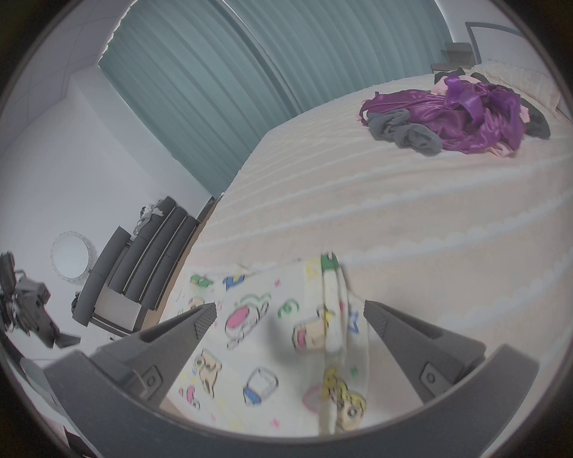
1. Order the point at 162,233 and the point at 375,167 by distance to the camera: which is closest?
The point at 375,167 is closer to the camera.
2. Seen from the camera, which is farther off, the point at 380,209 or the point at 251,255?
The point at 251,255 is further away.
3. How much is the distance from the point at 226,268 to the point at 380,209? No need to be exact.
roughly 270 mm
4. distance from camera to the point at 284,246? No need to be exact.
About 230 mm.
